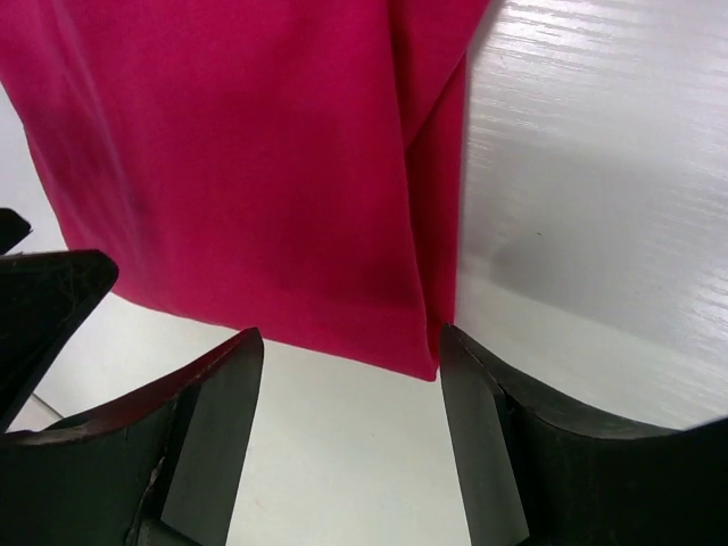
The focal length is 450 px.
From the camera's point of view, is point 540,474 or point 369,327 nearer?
point 540,474

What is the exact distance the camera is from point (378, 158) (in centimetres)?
15.3

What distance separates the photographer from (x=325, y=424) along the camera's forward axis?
10.17 inches

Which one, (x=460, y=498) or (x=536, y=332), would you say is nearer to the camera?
(x=536, y=332)

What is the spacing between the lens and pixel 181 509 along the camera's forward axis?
0.08 metres

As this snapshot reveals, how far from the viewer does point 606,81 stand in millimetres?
121

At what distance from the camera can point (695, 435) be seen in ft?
0.12

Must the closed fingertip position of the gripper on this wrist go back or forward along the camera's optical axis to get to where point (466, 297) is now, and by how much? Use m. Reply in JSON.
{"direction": "forward", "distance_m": 0.025}

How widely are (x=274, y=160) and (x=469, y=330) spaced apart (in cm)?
10.1

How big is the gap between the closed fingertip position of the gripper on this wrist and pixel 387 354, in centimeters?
4.5

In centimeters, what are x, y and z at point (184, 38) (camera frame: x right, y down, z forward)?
(-6.8, -9.0, 16.8)

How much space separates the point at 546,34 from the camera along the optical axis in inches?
4.86

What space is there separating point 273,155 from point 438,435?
14.8 centimetres

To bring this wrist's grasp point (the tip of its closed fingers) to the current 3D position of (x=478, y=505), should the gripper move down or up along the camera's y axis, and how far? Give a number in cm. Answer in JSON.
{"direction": "down", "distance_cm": 3.1}

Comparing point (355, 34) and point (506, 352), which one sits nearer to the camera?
point (355, 34)

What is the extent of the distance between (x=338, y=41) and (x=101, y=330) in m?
0.32

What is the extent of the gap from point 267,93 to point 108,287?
87 millimetres

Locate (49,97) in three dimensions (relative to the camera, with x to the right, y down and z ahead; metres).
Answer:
(-0.159, -0.090, 0.223)

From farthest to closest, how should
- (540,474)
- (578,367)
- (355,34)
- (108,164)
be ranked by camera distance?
1. (108,164)
2. (578,367)
3. (355,34)
4. (540,474)

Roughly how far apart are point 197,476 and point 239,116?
0.429ft

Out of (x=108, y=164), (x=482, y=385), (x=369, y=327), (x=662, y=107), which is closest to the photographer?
(x=482, y=385)

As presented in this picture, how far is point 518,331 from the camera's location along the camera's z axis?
0.17 meters

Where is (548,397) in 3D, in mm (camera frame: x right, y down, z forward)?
(35, 23, 85)

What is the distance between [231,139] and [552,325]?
14.1cm

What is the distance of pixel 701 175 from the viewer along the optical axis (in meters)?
0.12

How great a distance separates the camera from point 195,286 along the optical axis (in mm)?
222

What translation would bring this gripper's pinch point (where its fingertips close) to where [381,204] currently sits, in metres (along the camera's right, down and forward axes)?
(0.011, -0.045, 0.011)
